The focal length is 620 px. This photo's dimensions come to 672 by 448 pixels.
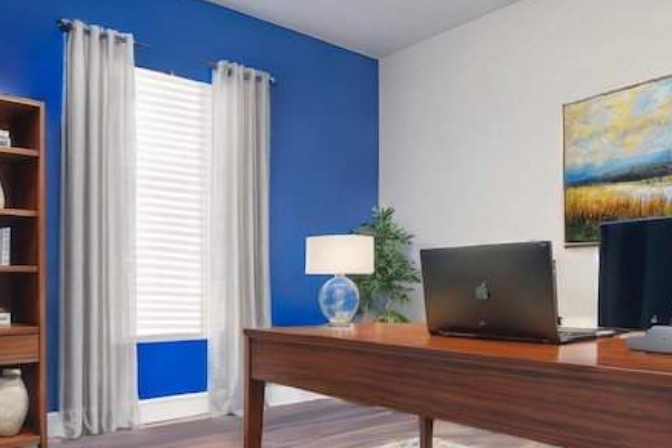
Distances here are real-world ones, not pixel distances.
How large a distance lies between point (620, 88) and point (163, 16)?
297 cm

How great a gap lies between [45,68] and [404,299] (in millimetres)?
3130

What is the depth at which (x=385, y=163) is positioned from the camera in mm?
5476

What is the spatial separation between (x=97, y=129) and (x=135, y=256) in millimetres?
810

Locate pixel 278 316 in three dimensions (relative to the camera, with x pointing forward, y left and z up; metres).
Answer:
(4.70, 0.44, -0.71)

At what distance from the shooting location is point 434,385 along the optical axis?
164 cm

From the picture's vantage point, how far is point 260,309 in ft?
14.4

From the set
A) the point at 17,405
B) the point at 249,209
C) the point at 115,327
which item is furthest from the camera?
the point at 249,209

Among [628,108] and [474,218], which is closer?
[628,108]

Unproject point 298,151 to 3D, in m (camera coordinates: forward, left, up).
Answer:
(4.90, 0.30, 0.57)

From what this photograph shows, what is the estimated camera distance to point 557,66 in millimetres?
4318

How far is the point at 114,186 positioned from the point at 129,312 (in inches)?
30.7

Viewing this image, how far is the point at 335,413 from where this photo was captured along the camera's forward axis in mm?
4257

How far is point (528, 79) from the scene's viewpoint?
4.48 m

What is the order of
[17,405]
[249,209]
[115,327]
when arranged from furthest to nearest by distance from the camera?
1. [249,209]
2. [115,327]
3. [17,405]

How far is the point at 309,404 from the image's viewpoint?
4.58 m

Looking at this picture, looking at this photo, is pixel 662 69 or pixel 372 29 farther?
pixel 372 29

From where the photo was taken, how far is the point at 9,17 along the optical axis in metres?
3.46

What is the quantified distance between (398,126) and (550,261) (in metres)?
3.92

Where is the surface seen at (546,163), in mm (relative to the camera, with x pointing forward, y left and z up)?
(4340, -1430, 408)

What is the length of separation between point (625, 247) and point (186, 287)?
2700mm

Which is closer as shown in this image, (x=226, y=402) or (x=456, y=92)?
(x=226, y=402)

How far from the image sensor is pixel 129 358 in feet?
12.2
